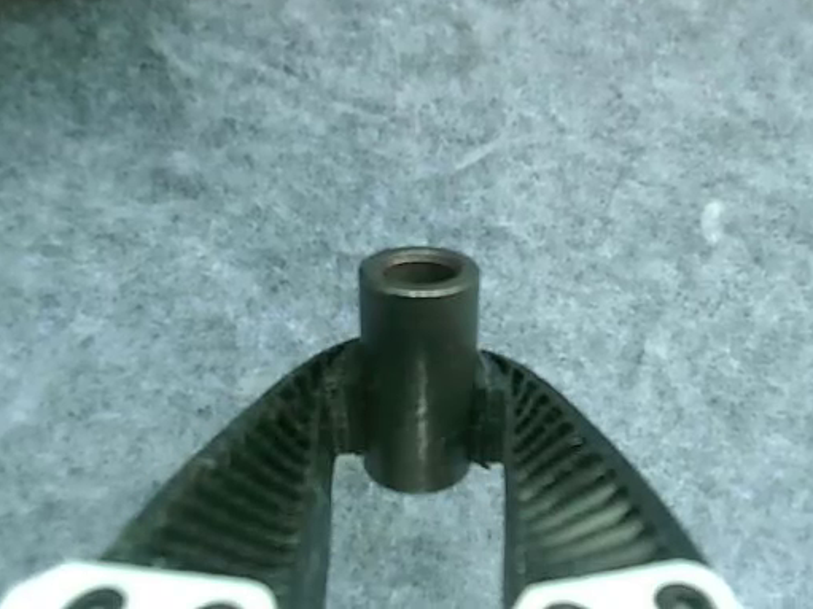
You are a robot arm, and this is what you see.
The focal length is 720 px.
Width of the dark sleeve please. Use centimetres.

1.7

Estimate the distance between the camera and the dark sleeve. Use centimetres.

10.4

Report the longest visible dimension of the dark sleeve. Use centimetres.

3.9

